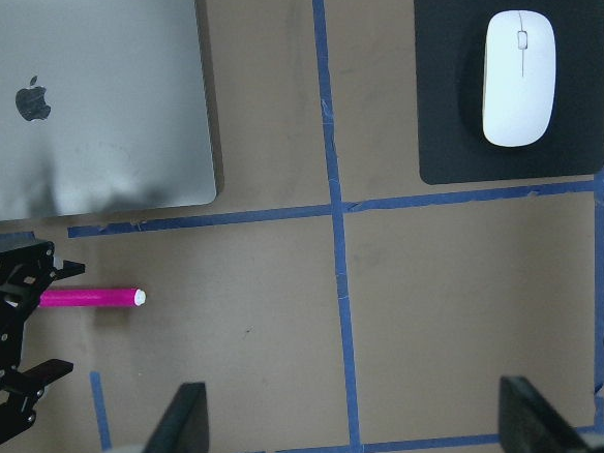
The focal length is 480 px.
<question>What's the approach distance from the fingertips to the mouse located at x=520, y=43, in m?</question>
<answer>0.255 m from the fingertips.</answer>
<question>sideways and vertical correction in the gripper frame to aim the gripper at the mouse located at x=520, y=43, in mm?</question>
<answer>Shift 156 mm right and 173 mm up.</answer>
